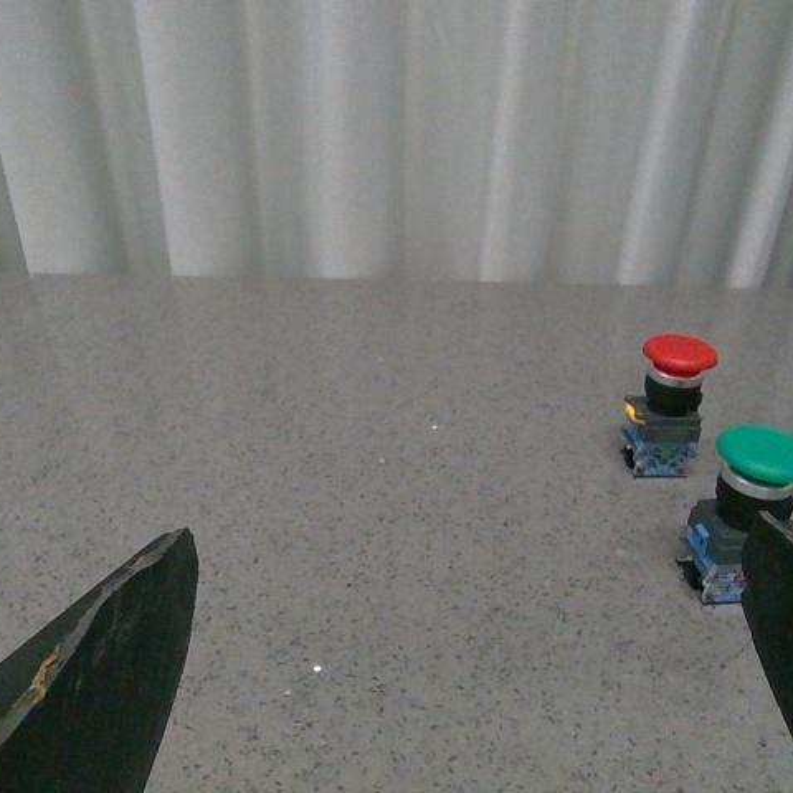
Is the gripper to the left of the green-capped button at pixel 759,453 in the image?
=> Yes.
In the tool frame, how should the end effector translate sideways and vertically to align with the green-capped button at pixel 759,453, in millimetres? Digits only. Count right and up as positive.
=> [143, -85]
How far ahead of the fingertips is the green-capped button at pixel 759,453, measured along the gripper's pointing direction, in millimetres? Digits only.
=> 151
